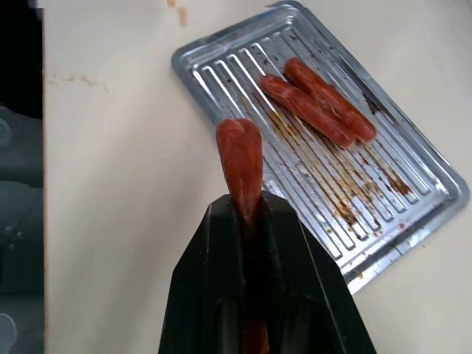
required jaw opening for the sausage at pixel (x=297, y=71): 1.7 cm
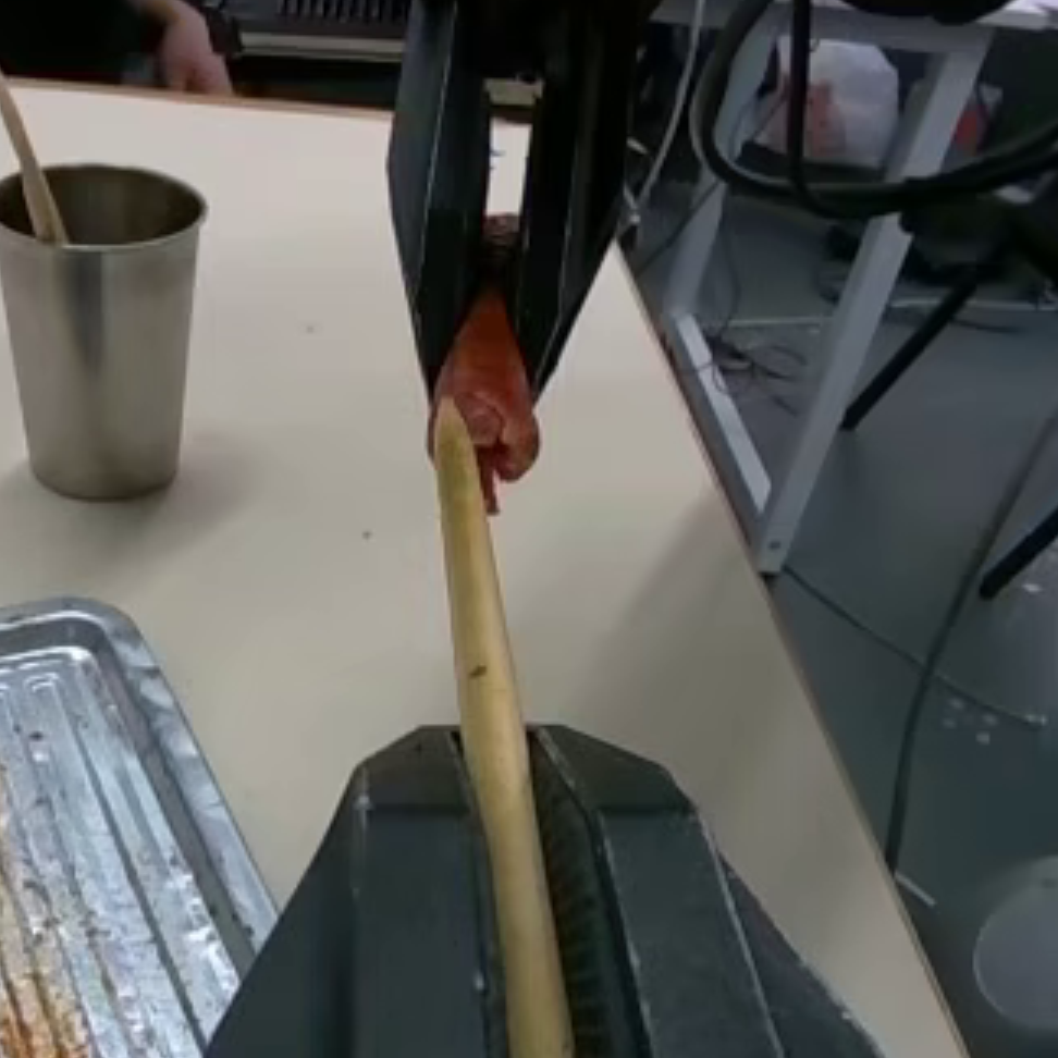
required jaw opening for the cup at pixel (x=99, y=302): 5.1 cm
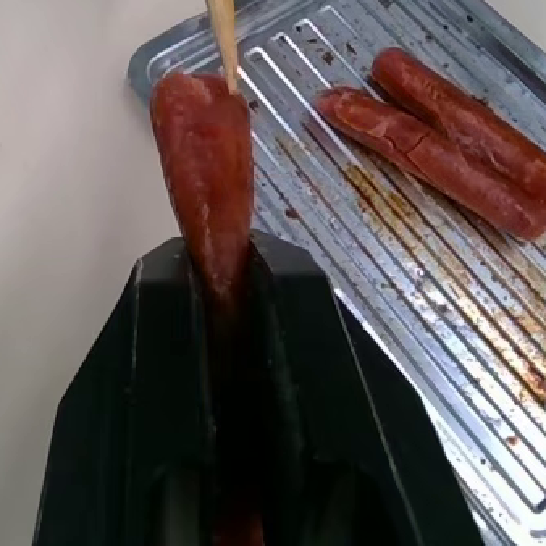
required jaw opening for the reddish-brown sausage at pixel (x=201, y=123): 1.2 cm
